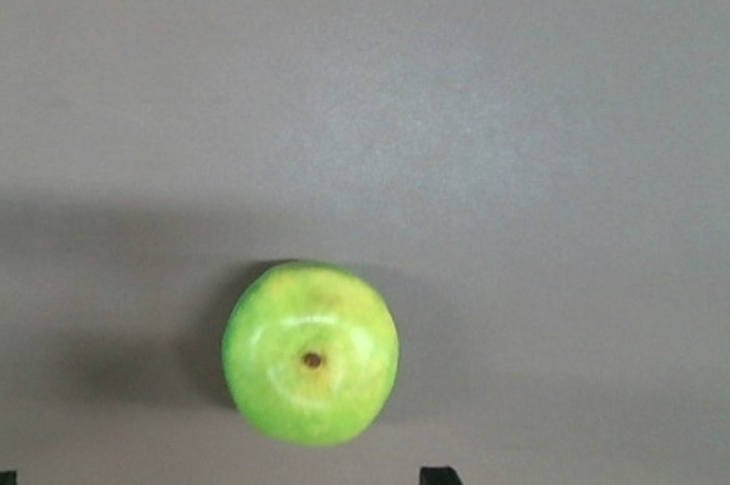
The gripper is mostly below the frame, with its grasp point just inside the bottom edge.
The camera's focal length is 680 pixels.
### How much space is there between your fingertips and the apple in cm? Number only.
12.0

